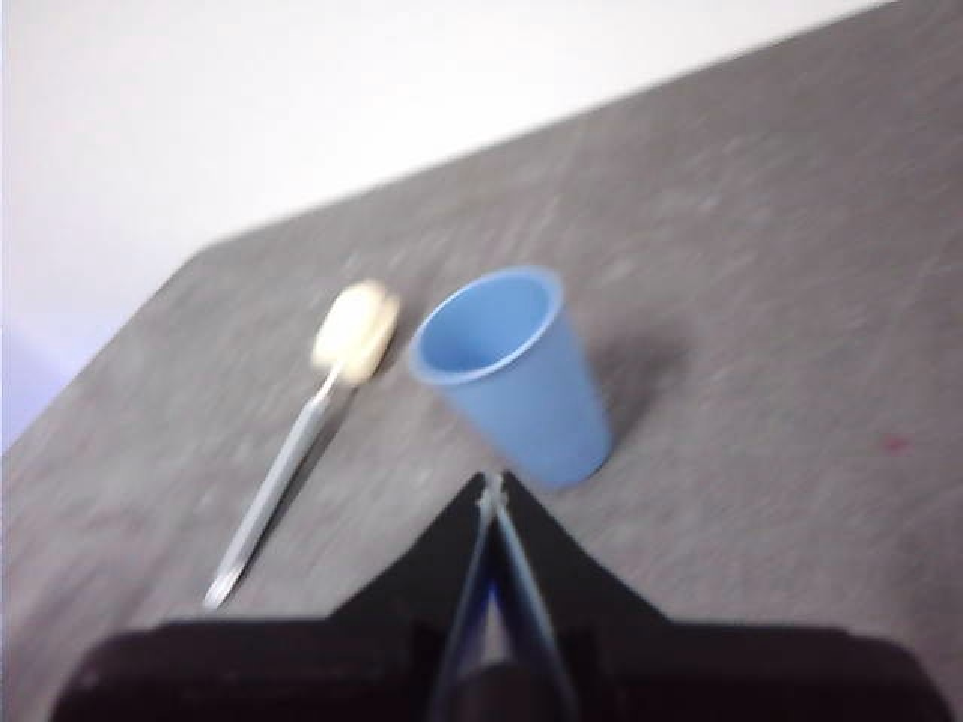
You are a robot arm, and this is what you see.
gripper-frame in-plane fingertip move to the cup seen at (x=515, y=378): Right 0.011 m / down 0.049 m.
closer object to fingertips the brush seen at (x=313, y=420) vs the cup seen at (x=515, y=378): The cup.
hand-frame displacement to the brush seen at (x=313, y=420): Left 0.143 m / down 0.170 m / forward 0.373 m.
